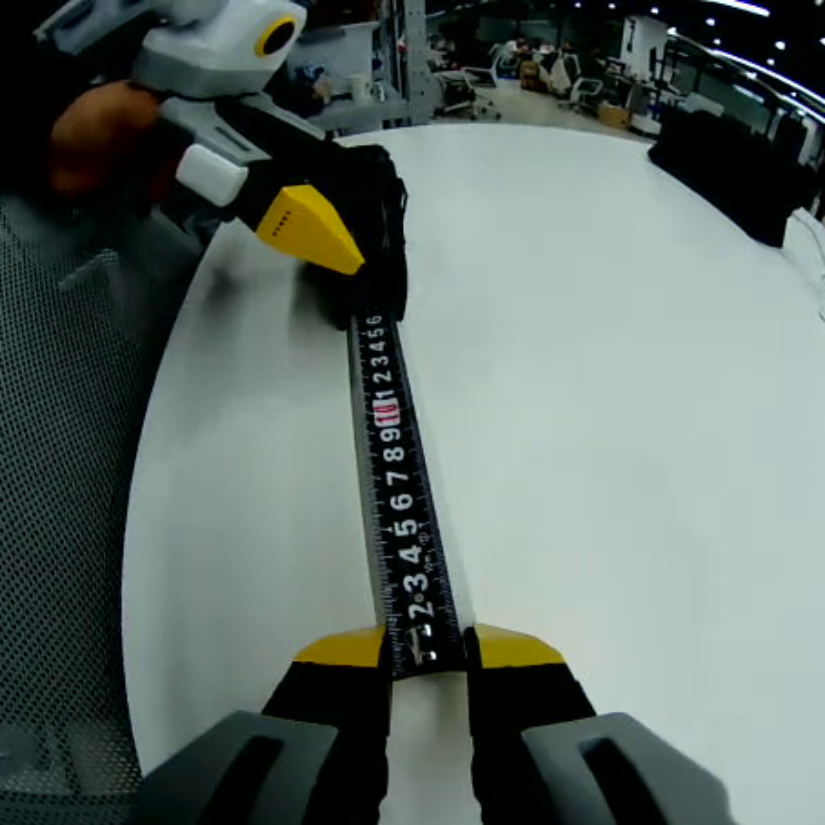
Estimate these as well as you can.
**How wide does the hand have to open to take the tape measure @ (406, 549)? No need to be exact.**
About 1 inch.

